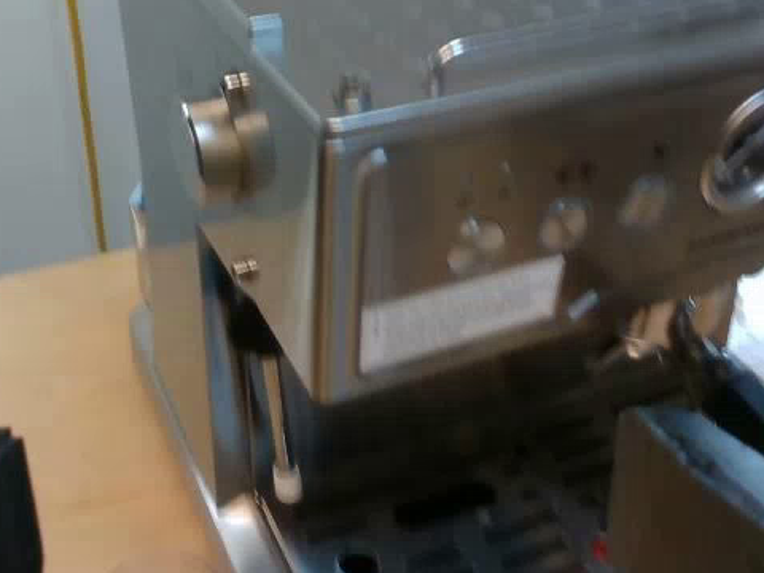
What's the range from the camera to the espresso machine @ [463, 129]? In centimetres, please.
24.6 cm
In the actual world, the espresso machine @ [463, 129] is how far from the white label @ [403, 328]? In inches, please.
2.6 in
